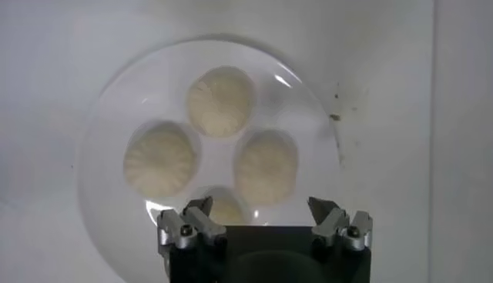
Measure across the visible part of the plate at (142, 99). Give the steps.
Physical size ≈ 30.4 cm
Edges: (79, 196), (320, 104)
Size in pixels = √((320 - 79)² + (196 - 104)²) = 258 px
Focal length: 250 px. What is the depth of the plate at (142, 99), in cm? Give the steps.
Depth = focal length × physical size / size in pixels = 250 × 30.4 / 258 = 29.5 cm
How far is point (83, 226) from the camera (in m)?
0.29
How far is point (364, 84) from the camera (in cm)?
32.9
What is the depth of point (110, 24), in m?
0.30
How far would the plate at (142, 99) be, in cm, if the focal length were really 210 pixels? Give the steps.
Depth = focal length × physical size / size in pixels = 210 × 30.4 / 258 = 24.7 cm
